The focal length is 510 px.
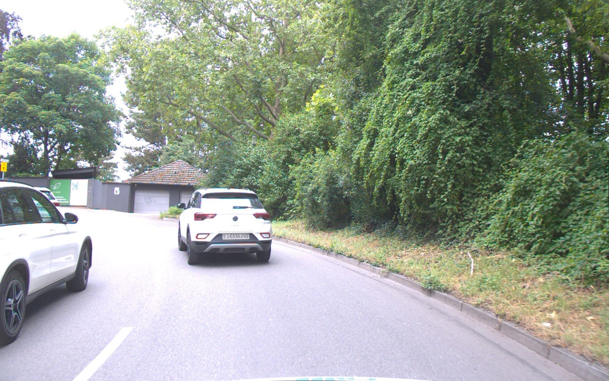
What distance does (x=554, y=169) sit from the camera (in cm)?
796

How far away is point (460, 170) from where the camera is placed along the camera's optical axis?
1029 centimetres

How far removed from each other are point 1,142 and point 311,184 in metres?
44.9

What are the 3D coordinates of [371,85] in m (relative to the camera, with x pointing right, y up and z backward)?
(1.62, 2.53, -13.39)

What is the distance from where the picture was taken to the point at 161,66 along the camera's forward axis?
71.4 ft

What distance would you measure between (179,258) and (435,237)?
5.81 meters

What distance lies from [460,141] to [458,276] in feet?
10.2

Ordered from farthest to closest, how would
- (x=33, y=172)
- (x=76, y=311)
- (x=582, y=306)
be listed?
(x=33, y=172), (x=76, y=311), (x=582, y=306)

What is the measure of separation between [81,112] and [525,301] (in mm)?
37395

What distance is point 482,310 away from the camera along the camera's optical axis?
6.29 m

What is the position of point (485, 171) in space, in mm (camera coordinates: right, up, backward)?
(3821, 319, -11104)

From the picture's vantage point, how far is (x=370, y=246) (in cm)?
1214

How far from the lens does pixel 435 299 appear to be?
7252mm

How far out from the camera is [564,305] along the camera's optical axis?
5799 mm

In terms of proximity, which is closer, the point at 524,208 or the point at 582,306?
the point at 582,306

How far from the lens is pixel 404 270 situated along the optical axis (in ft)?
29.2

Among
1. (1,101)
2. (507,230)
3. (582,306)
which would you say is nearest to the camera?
(582,306)

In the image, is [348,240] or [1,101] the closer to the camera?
[348,240]

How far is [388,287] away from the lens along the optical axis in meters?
8.33

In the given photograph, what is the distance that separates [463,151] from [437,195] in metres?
1.01

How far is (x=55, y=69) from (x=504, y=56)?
39.4m

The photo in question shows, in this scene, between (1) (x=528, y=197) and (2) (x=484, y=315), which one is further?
(1) (x=528, y=197)

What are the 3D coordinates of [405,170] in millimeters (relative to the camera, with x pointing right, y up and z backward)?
(2301, 382, -12247)
